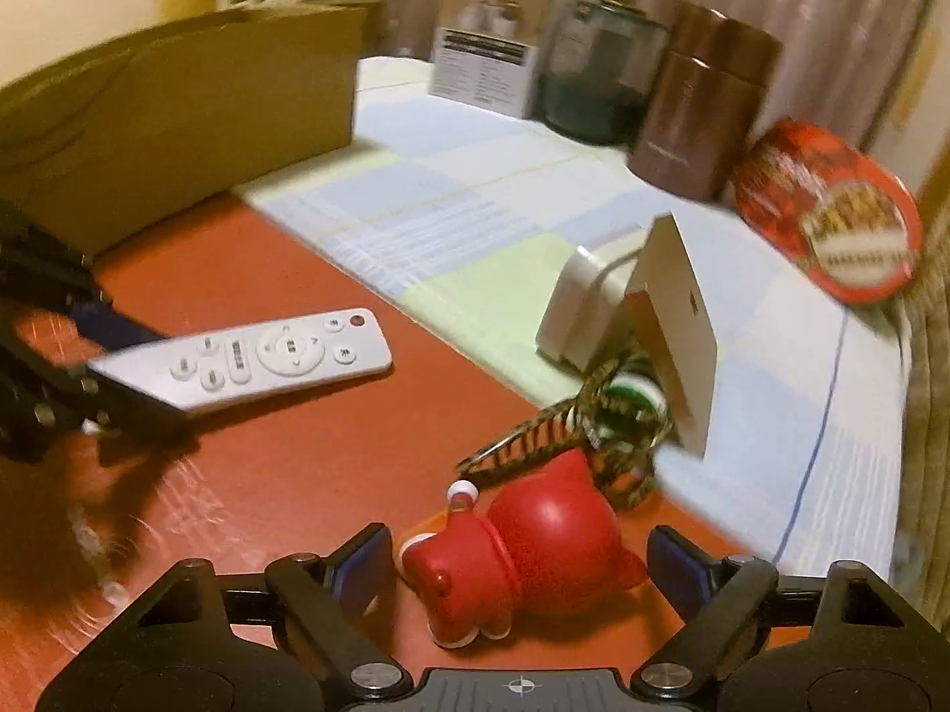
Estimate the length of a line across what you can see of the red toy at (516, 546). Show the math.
Physical span ~ 5.6 cm
Endpoints: (410, 584), (613, 512)
Span in the image = sqrt((613 - 410)**2 + (584 - 512)**2) = 215 px
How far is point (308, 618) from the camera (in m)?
0.070
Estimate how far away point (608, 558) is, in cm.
11.9
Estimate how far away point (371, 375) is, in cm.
20.8
